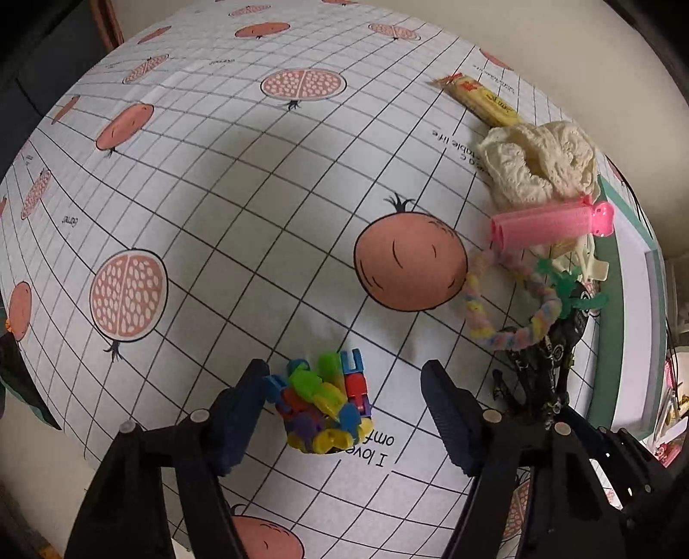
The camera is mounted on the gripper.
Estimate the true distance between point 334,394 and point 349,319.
About 4.9 cm.
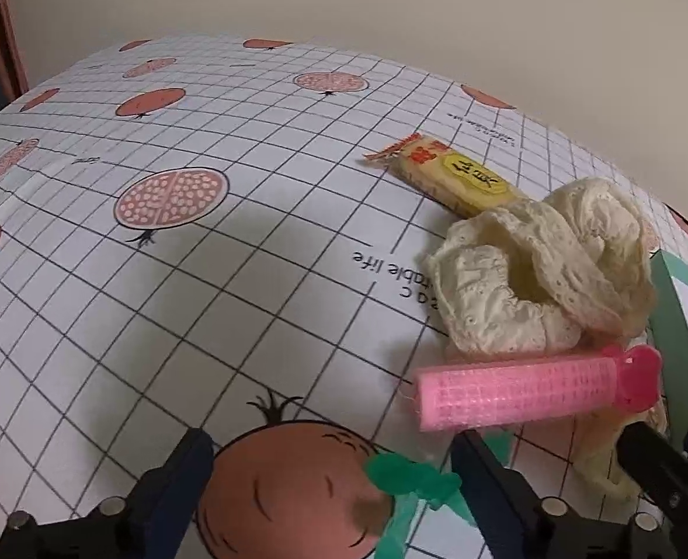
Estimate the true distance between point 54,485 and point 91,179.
About 20.2 cm.
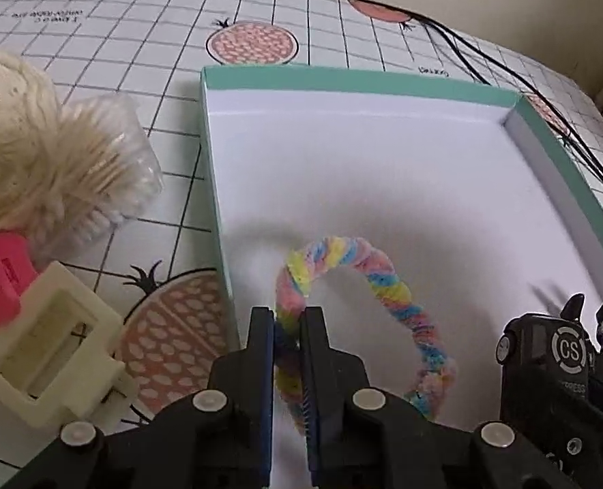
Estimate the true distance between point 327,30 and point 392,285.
About 24.3 cm.
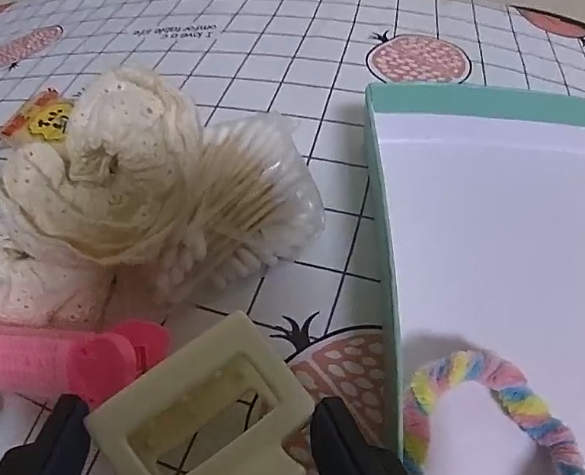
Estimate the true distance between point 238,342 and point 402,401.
About 4.5 cm.
